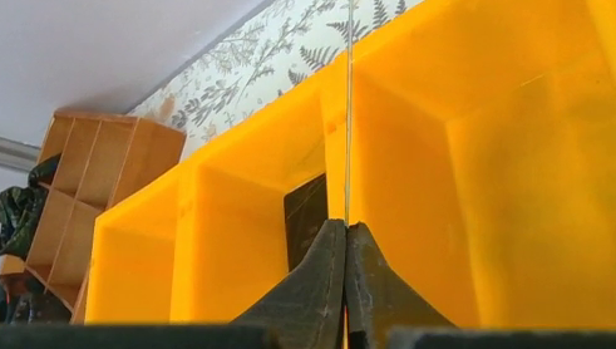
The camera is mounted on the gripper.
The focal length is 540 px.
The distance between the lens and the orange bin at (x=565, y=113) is 9.4 inches.
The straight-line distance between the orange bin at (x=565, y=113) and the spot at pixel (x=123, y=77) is 19.7 inches.
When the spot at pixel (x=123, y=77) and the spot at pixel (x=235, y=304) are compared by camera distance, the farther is the spot at pixel (x=123, y=77).
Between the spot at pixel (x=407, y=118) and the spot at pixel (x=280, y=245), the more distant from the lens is the spot at pixel (x=280, y=245).
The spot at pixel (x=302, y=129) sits 11.4 inches from the camera.
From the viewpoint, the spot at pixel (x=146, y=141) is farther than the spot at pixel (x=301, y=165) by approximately 6.4 inches.
